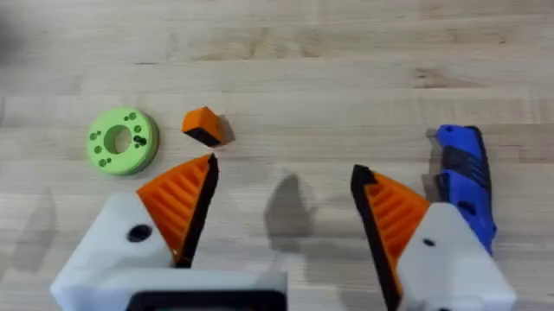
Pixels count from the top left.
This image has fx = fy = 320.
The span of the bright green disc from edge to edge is 9.1cm.
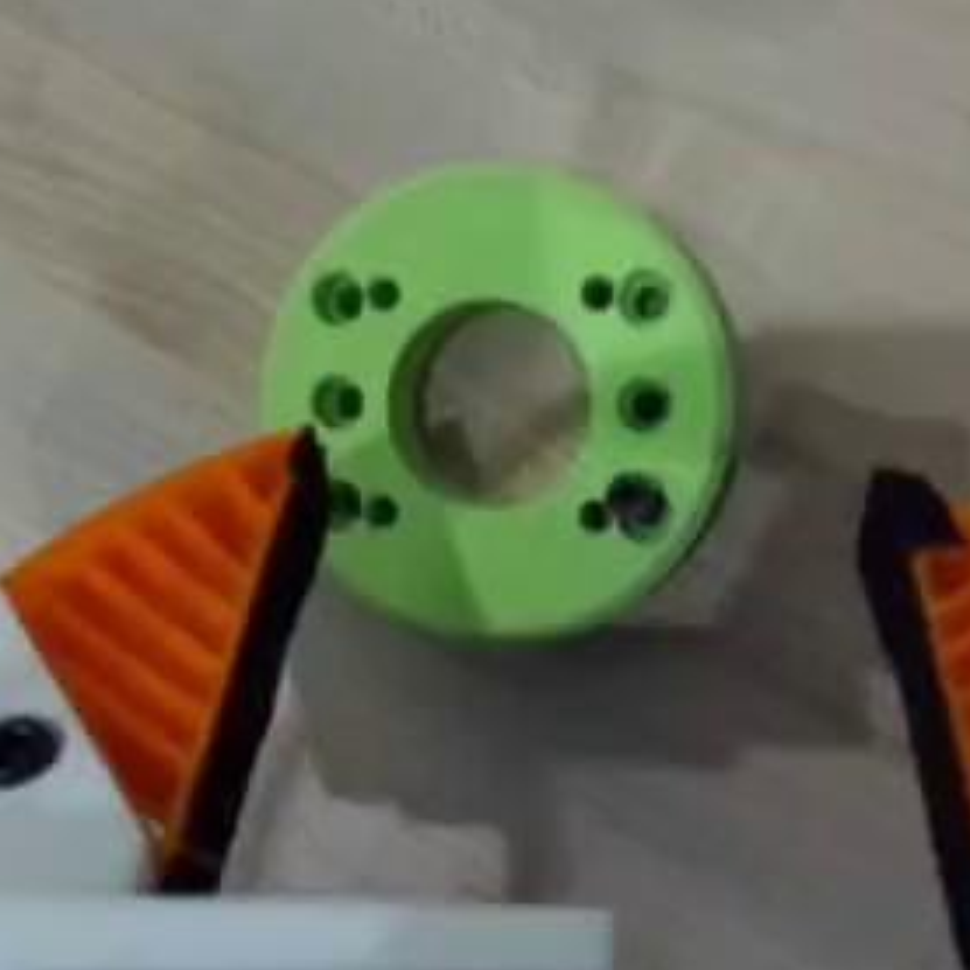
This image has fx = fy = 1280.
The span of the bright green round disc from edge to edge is 8.8cm.
